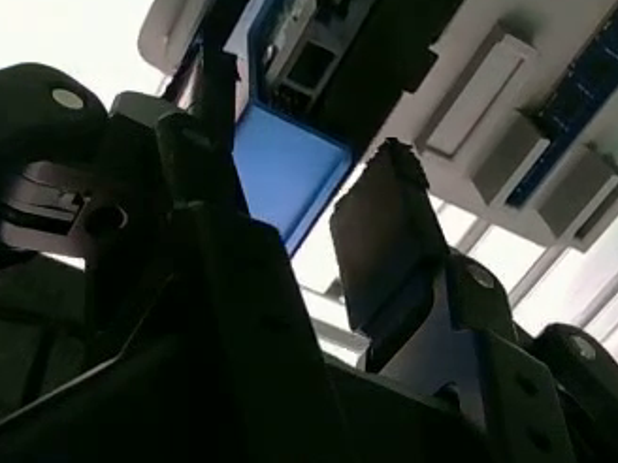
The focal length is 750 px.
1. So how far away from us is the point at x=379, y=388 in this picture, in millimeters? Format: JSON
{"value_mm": 92}
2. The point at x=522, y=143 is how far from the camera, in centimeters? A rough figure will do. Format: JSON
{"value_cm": 29}
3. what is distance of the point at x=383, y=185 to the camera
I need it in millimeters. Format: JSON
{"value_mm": 146}
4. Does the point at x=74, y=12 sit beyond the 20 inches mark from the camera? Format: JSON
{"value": false}
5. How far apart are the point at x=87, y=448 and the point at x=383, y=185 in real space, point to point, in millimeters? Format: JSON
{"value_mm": 90}
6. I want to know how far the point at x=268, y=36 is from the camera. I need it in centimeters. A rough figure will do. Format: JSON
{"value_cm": 14}
